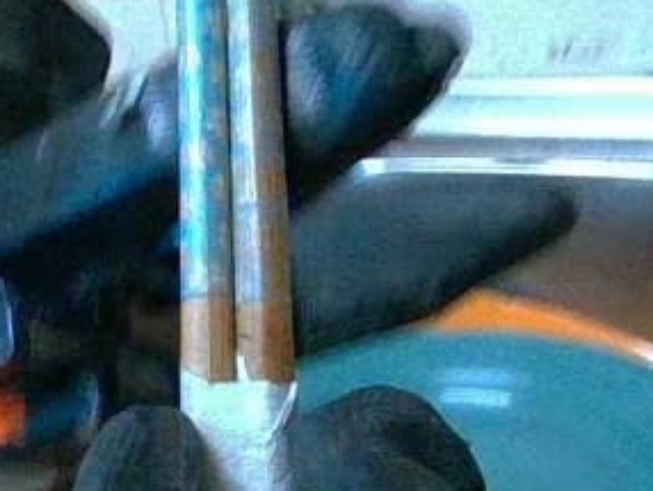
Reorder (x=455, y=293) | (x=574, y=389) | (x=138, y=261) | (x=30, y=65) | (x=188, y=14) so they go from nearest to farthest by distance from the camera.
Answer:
(x=188, y=14)
(x=138, y=261)
(x=455, y=293)
(x=30, y=65)
(x=574, y=389)

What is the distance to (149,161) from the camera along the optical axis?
0.125 m

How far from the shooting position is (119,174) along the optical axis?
0.127 meters

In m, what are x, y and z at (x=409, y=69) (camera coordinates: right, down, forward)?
(0.010, -0.023, 0.127)

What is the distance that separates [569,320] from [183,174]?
18.37 inches

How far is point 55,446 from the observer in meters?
0.163

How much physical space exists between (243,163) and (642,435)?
350 mm

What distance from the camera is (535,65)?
0.643m

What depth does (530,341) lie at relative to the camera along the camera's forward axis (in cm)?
49.4

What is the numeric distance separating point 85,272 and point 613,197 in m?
0.444

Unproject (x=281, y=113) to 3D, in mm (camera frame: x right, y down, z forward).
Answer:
(-6, -17, 125)

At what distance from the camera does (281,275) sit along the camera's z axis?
0.358 feet

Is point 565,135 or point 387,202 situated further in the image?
point 565,135

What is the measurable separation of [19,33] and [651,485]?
0.310 metres

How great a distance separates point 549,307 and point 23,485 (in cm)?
43.3

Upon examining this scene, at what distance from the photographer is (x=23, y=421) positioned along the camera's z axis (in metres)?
0.161

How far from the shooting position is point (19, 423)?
162mm

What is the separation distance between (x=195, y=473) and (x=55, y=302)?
0.073 meters

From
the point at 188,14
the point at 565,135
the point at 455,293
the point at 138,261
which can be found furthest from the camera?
the point at 565,135

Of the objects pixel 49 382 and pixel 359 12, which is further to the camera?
pixel 49 382

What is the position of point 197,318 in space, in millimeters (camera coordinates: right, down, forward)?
(-15, 8, 103)

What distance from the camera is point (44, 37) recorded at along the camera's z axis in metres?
0.212
